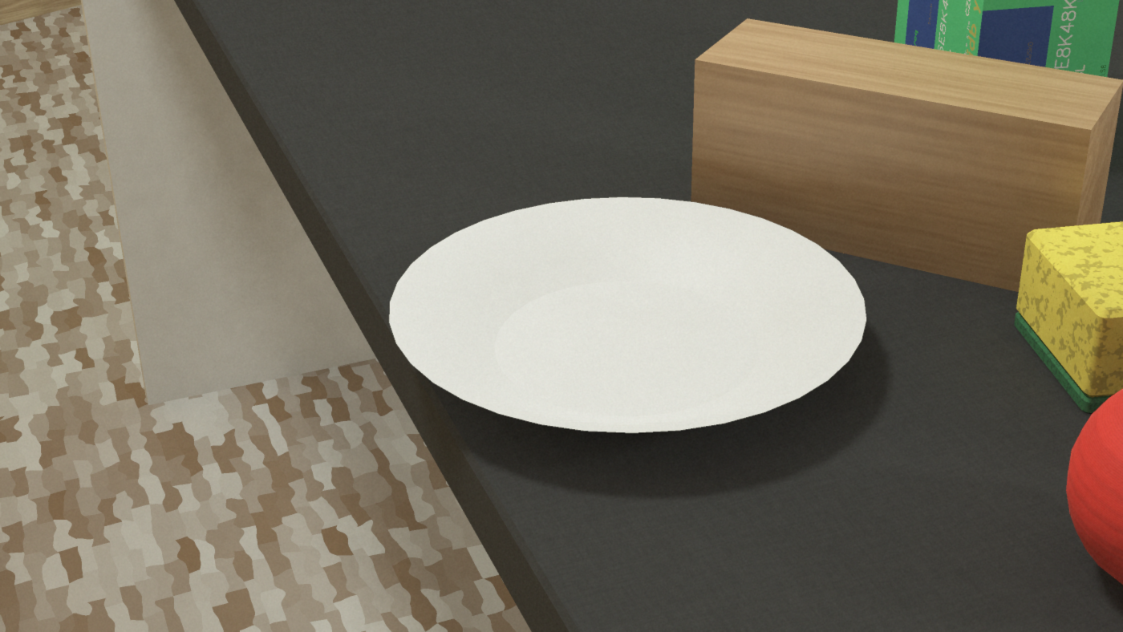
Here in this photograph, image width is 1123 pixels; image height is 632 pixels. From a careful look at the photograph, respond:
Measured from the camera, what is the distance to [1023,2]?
2.268ft

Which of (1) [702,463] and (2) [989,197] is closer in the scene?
(1) [702,463]

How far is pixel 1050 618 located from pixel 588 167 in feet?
1.103

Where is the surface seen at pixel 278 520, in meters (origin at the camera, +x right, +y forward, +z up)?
(-0.281, 1.653, -0.203)

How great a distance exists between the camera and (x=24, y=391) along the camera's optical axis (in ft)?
6.124

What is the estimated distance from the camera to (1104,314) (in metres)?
0.548

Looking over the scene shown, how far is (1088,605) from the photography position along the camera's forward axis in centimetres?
48.1

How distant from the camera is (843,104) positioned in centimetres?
64.2

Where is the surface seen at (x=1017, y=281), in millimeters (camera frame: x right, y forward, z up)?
(175, 640, 13)

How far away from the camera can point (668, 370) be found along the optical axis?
0.588m

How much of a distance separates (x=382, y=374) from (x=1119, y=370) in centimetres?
138.5

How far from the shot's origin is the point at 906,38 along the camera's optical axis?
2.554 feet

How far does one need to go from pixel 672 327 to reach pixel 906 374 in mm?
86

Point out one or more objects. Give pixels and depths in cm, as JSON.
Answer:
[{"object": "plate", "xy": [627, 314], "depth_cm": 62.3}]

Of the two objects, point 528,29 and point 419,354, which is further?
point 528,29

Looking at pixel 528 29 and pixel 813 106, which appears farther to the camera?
pixel 528 29

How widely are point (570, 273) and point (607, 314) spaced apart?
3.1 centimetres

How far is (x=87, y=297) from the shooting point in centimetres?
205.5
